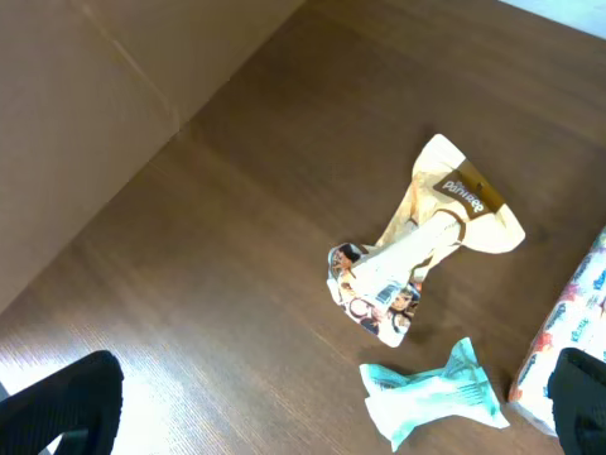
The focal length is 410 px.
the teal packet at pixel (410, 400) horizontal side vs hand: Right
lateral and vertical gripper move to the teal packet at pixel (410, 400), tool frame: 0.054 m to the right, then 0.230 m down
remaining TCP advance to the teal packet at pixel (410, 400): 0.194 m
